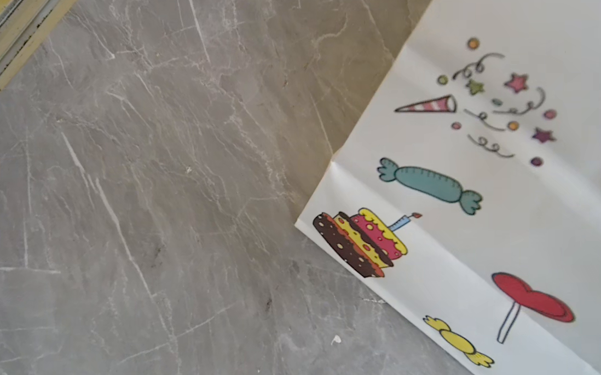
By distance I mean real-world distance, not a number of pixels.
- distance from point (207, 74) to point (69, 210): 13.2 centimeters
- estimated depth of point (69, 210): 22.0 centimeters
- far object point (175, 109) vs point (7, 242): point (175, 109)
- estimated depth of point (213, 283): 21.8 centimeters
